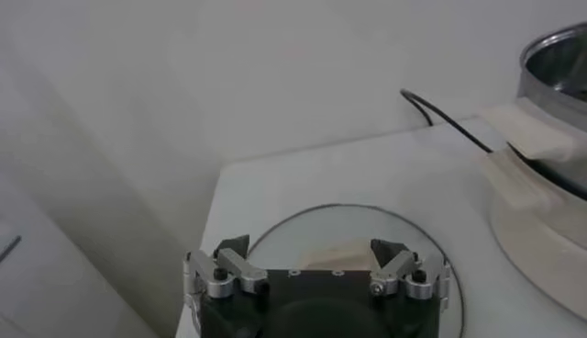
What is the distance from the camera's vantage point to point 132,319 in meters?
0.695

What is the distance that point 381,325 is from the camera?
0.124 meters

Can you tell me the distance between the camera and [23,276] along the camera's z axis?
0.480 metres

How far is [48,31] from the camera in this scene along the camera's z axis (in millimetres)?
483

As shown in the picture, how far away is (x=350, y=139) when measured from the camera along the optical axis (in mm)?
621

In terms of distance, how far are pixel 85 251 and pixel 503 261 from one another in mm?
894

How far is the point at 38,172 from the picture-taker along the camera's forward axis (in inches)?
24.62

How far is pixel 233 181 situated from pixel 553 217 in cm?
47.5

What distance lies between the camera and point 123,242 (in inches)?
29.76

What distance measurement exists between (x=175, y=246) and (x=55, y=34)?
51.0 cm

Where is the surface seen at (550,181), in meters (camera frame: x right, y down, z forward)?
(0.224, 0.010, 0.262)

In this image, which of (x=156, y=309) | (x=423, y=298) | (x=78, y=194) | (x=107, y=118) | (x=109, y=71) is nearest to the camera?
(x=423, y=298)

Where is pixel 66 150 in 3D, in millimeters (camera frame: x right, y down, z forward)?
(-461, -40, 602)

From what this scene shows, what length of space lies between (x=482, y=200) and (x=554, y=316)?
16.9cm

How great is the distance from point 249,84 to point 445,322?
0.461 metres

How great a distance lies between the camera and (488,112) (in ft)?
0.918

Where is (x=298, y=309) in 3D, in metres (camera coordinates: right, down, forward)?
(0.001, 0.061, 0.132)

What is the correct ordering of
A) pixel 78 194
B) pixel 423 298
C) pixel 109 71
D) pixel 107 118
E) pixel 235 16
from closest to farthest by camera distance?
pixel 423 298 → pixel 235 16 → pixel 109 71 → pixel 107 118 → pixel 78 194

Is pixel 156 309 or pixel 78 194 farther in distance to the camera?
pixel 156 309

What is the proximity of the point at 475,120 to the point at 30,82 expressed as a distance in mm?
835

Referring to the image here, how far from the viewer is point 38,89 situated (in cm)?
53.3

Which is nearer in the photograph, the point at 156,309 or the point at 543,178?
the point at 543,178

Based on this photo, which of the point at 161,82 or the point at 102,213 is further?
the point at 102,213
